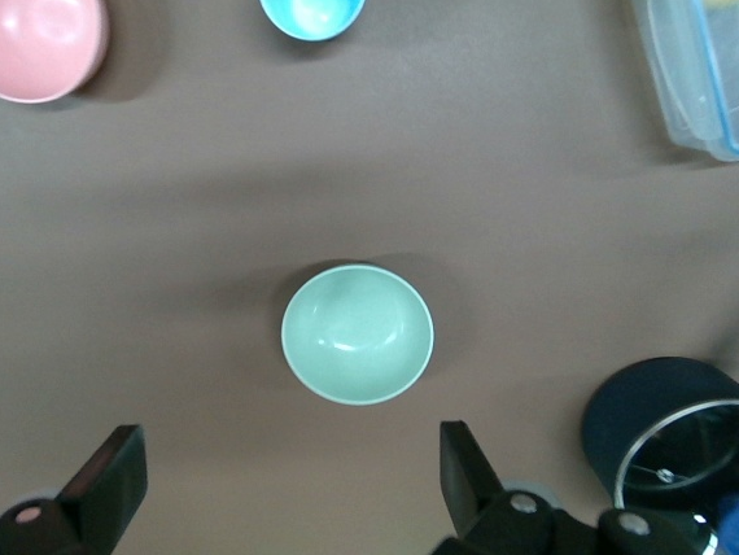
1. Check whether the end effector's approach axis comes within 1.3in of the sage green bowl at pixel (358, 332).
No
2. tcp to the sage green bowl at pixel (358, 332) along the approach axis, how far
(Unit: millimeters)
Roughly 321mm
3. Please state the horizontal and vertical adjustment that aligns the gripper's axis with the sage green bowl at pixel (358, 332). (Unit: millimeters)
44mm right / 63mm down
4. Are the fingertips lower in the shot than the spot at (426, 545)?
No
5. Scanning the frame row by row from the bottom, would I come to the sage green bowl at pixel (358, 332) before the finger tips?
No
